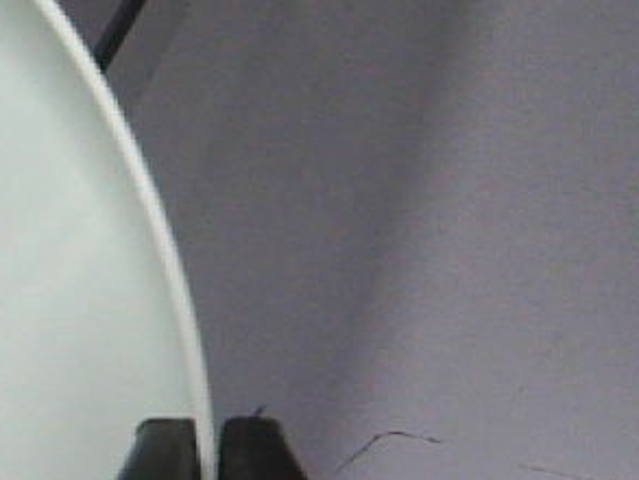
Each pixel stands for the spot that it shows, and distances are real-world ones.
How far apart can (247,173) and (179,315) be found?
146.7 cm

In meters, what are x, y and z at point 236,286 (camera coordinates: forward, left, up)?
(1.740, 0.133, -0.076)

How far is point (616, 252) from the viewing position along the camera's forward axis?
1.094 m

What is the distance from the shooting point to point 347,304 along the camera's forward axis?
1.316m

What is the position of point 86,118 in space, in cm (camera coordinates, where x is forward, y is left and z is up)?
(14.6, 3.2, 1.7)

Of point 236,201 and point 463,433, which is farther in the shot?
point 236,201

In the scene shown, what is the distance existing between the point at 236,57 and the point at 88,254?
6.523 ft

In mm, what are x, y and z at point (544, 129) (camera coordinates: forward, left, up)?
(1385, -280, 139)

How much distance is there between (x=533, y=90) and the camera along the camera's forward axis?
1.420m

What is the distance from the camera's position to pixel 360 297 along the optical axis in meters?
1.286

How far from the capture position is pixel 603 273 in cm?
107.1

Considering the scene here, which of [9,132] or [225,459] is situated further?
[9,132]

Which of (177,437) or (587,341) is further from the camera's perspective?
(587,341)

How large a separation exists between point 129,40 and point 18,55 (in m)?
2.263

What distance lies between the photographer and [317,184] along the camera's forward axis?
53.34 inches

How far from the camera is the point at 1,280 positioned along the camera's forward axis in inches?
6.25

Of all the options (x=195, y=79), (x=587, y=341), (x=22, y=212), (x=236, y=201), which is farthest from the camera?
(x=195, y=79)

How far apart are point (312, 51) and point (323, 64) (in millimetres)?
50

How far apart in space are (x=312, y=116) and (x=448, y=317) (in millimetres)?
365

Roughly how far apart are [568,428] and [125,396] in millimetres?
987

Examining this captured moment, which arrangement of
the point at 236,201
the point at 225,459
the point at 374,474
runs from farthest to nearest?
the point at 236,201
the point at 374,474
the point at 225,459

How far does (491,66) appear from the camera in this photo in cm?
142.0

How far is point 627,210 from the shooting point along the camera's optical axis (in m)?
1.233
